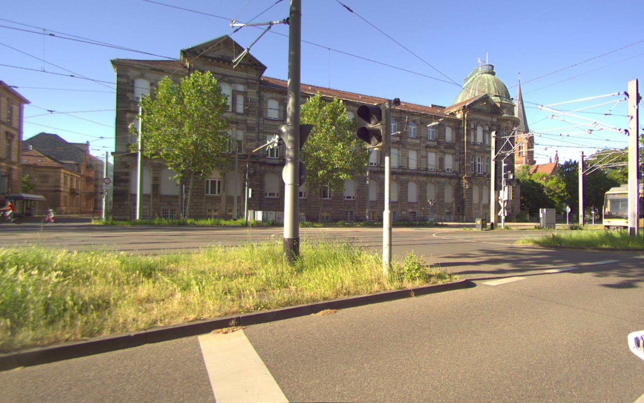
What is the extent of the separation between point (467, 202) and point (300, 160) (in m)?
49.7

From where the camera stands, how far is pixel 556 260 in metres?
9.37

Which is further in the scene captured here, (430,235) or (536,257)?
(430,235)

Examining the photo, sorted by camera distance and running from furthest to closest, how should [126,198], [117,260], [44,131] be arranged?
[44,131], [126,198], [117,260]

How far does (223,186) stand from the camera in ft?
118

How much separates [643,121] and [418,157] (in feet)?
100

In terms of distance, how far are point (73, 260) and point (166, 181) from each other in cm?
3176

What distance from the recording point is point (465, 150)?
51.4 m

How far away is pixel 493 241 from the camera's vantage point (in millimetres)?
13594

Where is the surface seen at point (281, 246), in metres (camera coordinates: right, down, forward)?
(-0.87, 0.85, 6.81)

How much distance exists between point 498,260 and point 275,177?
108 ft

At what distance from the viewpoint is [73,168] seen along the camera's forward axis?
73.8m

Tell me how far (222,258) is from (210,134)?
22192mm

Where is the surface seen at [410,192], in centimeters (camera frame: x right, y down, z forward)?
(1267, -155, 4846)

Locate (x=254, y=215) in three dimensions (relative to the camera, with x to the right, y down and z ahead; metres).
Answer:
(-6.53, 1.03, 30.86)

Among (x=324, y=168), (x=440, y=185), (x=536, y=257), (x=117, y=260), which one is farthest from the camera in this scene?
(x=440, y=185)

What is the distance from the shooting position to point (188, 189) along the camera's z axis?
2906cm

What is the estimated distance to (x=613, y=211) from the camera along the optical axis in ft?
74.7

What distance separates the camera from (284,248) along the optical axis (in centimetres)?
673

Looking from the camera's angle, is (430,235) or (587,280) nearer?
(587,280)

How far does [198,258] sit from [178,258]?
1.38ft

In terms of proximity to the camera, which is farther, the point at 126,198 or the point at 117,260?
the point at 126,198

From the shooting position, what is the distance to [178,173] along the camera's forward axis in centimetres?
2912
